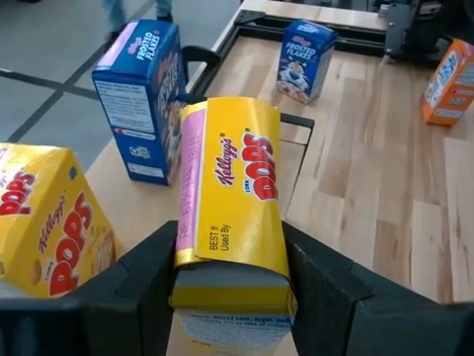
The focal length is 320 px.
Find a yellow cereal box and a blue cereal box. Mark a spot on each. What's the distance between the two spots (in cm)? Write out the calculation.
Yellow cereal box: pixel (28, 237), depth ≈ 14.8 cm
Blue cereal box: pixel (137, 72), depth ≈ 21.1 cm
Gap in the image plane ≈ 10.5 cm
Depth gap = 21.1 − 14.8 = 6.3 cm
Total distance = √(gap in the image plane² + depth gap²) = √(10.5² + 6.3²) = 12.2 cm
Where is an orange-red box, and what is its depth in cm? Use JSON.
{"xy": [469, 64], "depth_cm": 44.4}
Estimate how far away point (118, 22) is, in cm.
261.4
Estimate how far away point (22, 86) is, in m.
2.163
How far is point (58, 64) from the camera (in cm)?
230.0
